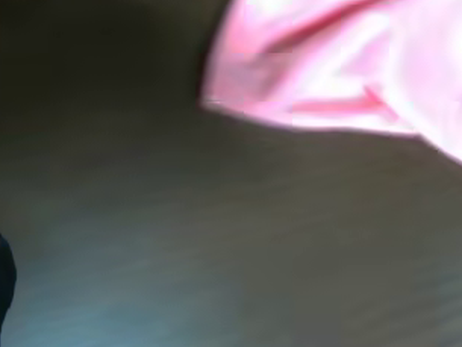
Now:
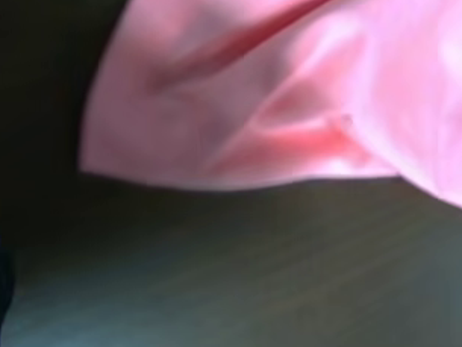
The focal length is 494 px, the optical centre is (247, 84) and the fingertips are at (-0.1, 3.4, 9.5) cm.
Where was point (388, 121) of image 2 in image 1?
[410, 94]
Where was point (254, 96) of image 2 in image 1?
[312, 66]
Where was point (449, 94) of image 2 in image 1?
[458, 79]
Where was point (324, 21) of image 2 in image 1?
[364, 19]
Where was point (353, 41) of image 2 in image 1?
[384, 34]
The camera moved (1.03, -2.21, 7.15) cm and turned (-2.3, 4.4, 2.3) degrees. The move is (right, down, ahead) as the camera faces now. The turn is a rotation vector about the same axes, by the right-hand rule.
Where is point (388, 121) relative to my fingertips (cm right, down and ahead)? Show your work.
In image 1: (410, 94)
Lens distortion: small
Corrected for the turn = (410, 94) rotated by (2.3, -4.4, -2.3) degrees = (369, 69)
Disparity in y = 69 - 121 = -52 px
Pixels from centre = 69 - 84 = -15 px
Depth = (focal length · move down - pixels from centre · move ahead) / disparity = (494 · (-2.21) - (-15) · 7.15) / (-52) = (-1091.74 - (-107.25)) / (-52) = -984.49 / (-52) = 18.9 cm
Right of the camera = (x - centre x) · depth / focal length = (388 - 247) · 18.9 / 494 = 5.4 cm
Down from the camera = (y - centre y) · depth / focal length = (121 - 84) · 18.9 / 494 = 1.4 cm
Offset = (right, down, depth) - fingertips = (5.4, 1.4, 18.9) - (-0.1, 3.4, 9.5) = (5.5, -2.0, 9.4) cm
Between the fingers? no
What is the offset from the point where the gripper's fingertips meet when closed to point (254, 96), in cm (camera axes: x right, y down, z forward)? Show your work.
In image 1: (312, 66)
Lens distortion: small
Corrected for the turn = (312, 66) rotated by (2.3, -4.4, -2.3) degrees = (273, 44)
Disparity in y = 44 - 96 = -52 px
Pixels from centre = 44 - 84 = -40 px
Depth = (focal length · move down - pixels from centre · move ahead) / disparity = (494 · (-2.21) - (-40) · 7.15) / (-52) = (-1091.74 - (-286)) / (-52) = -805.74 / (-52) = 15.5 cm
Right of the camera = (x - centre x) · depth / focal length = (254 - 247) · 15.5 / 494 = 0.2 cm
Down from the camera = (y - centre y) · depth / focal length = (96 - 84) · 15.5 / 494 = 0.4 cm
Offset = (right, down, depth) - fingertips = (0.2, 0.4, 15.5) - (-0.1, 3.4, 9.5) = (0.3, -3.0, 6.0) cm
Between the fingers? no
